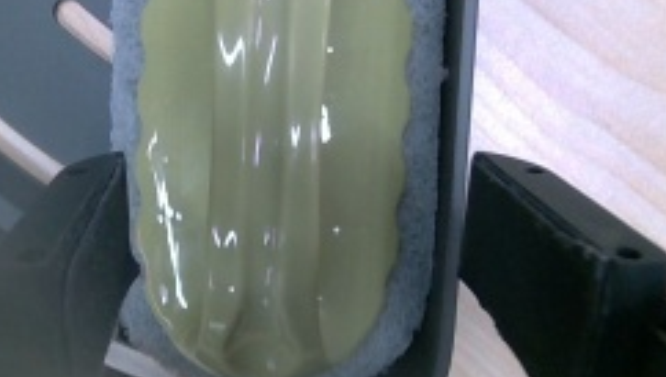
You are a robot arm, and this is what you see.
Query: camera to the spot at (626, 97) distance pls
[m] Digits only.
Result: 0.175
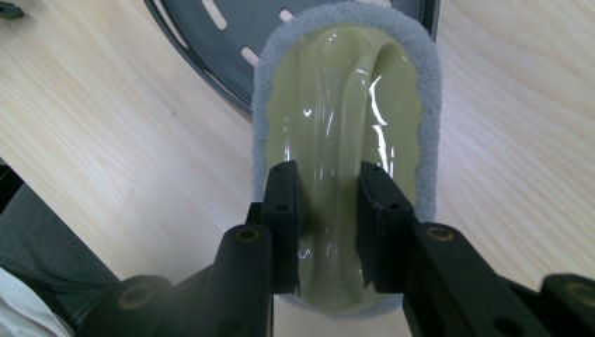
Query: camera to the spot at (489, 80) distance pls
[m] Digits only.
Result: 0.216
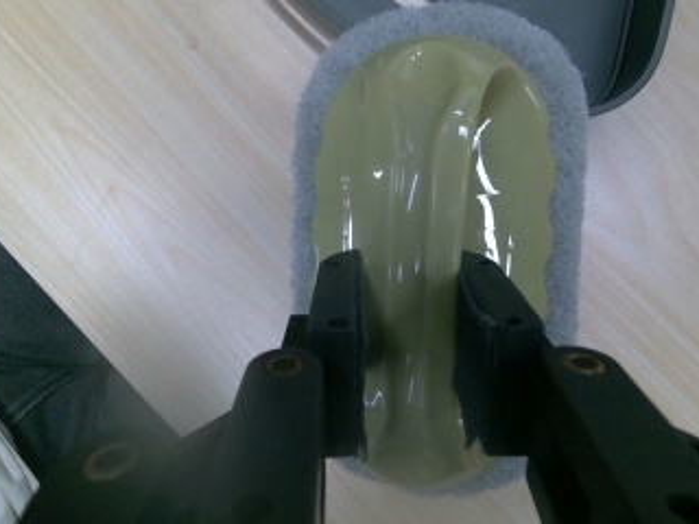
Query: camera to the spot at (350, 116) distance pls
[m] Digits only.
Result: 0.119
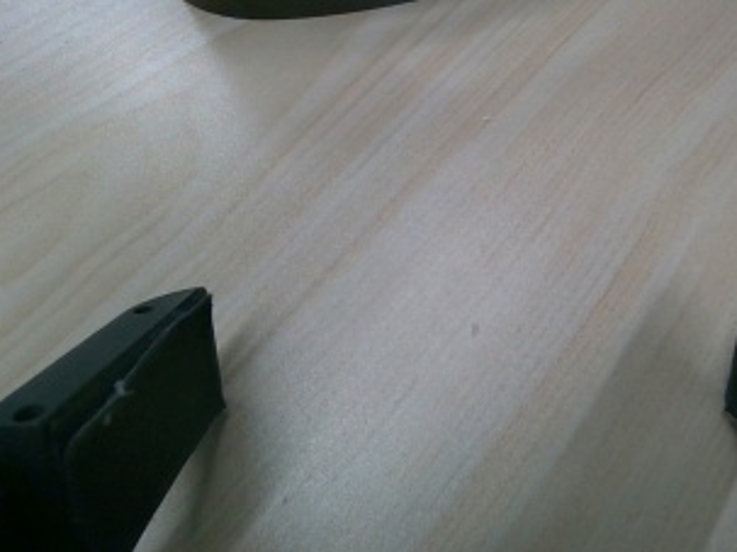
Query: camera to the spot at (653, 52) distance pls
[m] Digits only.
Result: 0.136
